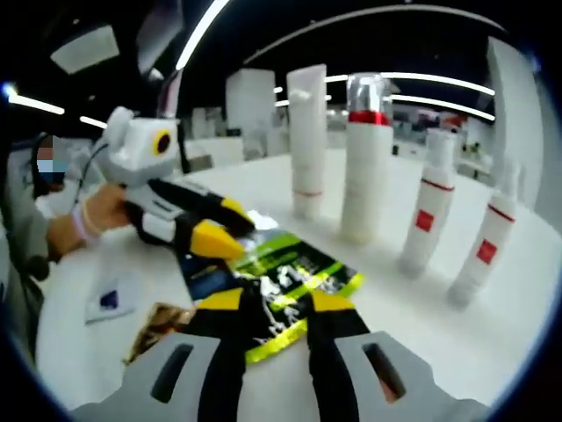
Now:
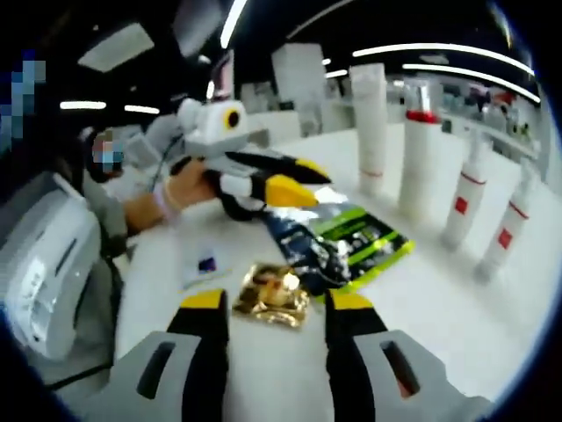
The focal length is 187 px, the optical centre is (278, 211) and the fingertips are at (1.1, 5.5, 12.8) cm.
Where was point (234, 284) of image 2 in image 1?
[134, 327]
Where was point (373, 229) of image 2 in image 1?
[308, 262]
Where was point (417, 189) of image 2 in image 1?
[364, 203]
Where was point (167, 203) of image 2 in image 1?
[85, 226]
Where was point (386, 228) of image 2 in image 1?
[326, 258]
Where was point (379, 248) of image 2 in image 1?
[317, 285]
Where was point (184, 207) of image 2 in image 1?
[104, 232]
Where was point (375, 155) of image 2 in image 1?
[312, 171]
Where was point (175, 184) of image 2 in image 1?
[92, 207]
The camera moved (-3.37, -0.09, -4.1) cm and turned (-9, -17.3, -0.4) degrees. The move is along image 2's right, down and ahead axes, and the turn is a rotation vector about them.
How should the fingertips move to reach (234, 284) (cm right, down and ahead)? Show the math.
Same point in image 1: (134, 327)
Lens distortion: too large to triangulate
Depth by eye ≈ 17.1 cm
Right of the camera ≈ -4.3 cm
Down from the camera ≈ 7.1 cm
From the fingertips = (right, down, depth) − fingertips = (-4.3, 7.1, 17.1) − (1.1, 5.5, 12.8) = (-5.4, 1.6, 4.3) cm
Between the fingers? no
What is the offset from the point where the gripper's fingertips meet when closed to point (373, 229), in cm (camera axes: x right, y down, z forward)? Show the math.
Same point in image 1: (308, 262)
Lens distortion: small
Without the rotation = (308, 262) rotated by (9, 17.3, 0.4) degrees = (369, 235)
Parallax in y = 235 − 229 = 6 px, too small to triangulate
Depth by eye ≈ 18.4 cm
Right of the camera ≈ 10.3 cm
Down from the camera ≈ 2.0 cm
From the fingertips = (right, down, depth) − fingertips = (10.3, 2.0, 18.4) − (1.1, 5.5, 12.8) = (9.2, -3.5, 5.6) cm
Between the fingers? no
